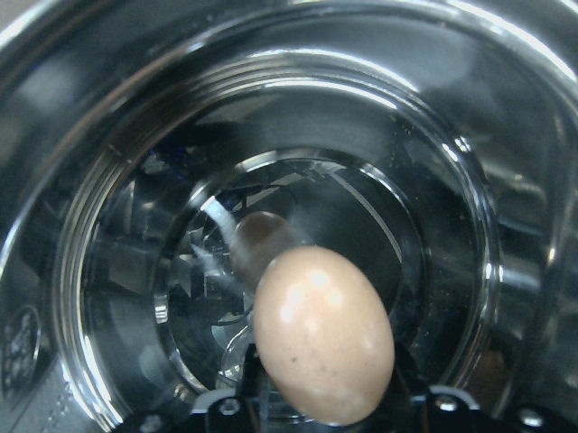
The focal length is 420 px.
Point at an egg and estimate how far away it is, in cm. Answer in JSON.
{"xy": [321, 328], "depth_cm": 13.2}
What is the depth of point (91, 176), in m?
0.18
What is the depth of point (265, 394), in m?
0.14
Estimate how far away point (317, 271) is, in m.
0.14
